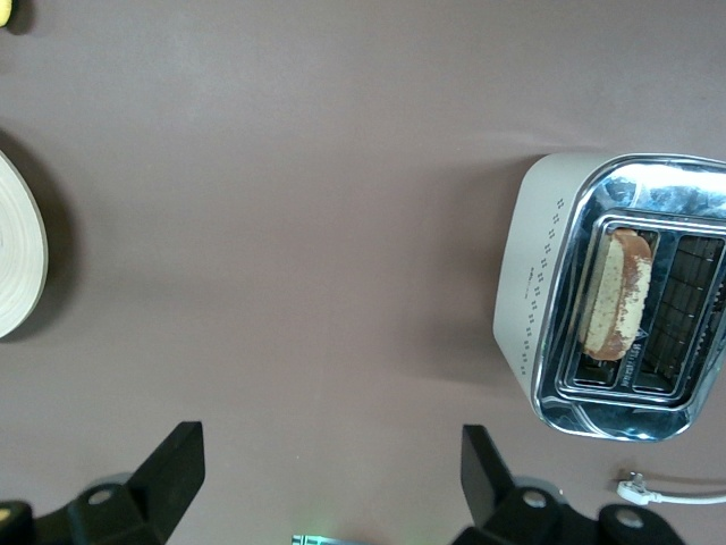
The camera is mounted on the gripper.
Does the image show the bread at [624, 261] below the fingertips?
No.
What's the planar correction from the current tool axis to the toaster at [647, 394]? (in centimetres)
You'd move 26.2 cm to the right and 7.2 cm down.
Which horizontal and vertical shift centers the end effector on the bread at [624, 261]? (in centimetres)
20.4 cm to the right and 5.0 cm up.
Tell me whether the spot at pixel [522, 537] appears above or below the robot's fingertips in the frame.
In the frame, the spot at pixel [522, 537] is below the robot's fingertips.
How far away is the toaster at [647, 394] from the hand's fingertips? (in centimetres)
Something like 34.4 cm.
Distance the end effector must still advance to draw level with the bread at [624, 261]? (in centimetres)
16.4 cm or so.
